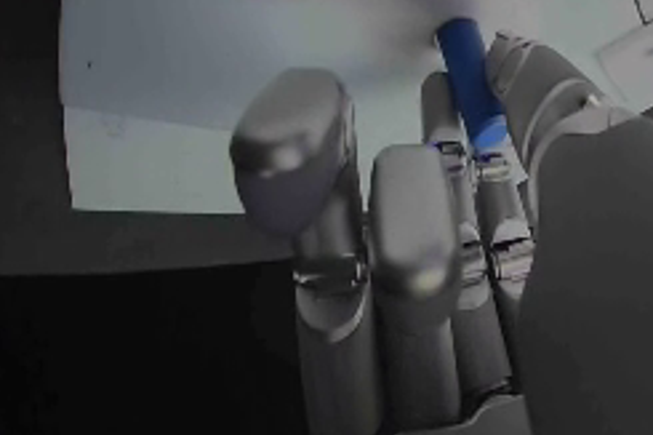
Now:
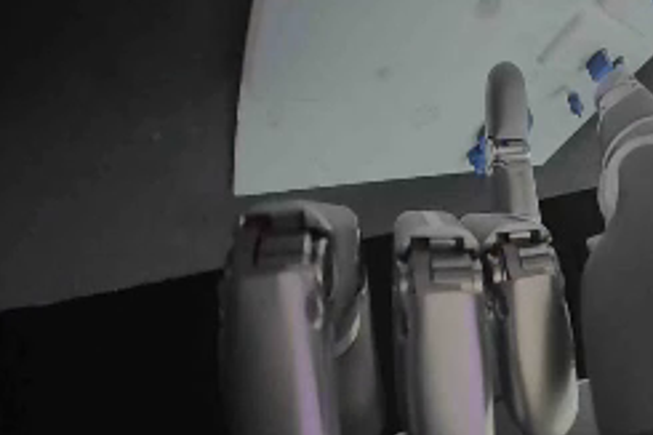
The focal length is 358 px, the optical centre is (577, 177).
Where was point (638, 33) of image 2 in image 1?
[623, 98]
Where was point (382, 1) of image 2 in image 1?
out of view
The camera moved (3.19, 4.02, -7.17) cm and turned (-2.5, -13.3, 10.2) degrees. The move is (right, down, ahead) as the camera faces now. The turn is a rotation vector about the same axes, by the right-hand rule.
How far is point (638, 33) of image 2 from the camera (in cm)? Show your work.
Match in image 1: (623, 98)
Lens distortion: too large to triangulate
Depth by eye ≈ 35.5 cm
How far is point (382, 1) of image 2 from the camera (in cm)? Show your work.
Match in image 1: out of view, so can't triangulate
Depth by eye ≈ 16.0 cm
